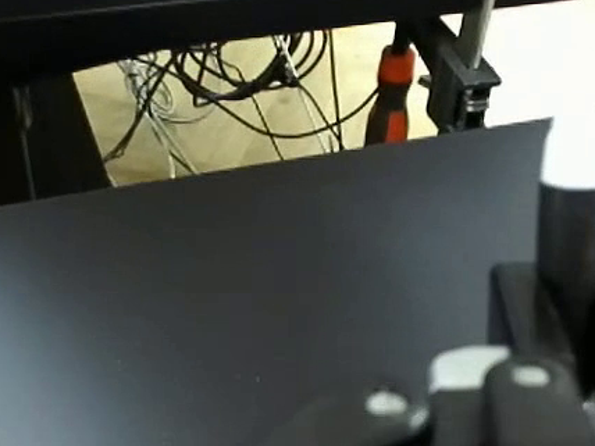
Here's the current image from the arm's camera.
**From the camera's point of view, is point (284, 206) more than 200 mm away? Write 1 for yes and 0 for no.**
1

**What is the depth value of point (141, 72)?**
1547 mm

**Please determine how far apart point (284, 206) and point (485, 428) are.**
323 mm

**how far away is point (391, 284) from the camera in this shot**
409 mm

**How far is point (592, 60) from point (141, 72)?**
844 mm

